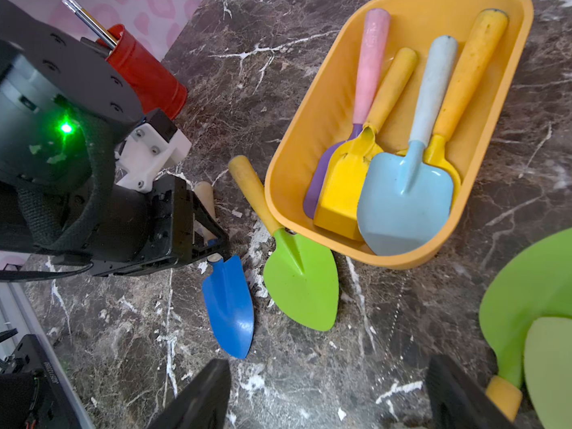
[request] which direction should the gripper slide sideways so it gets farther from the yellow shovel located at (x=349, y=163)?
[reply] left
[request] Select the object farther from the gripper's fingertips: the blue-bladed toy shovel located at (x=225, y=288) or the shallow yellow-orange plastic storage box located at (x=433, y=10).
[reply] the shallow yellow-orange plastic storage box
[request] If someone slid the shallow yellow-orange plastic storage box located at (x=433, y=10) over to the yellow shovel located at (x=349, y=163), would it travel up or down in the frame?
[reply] down
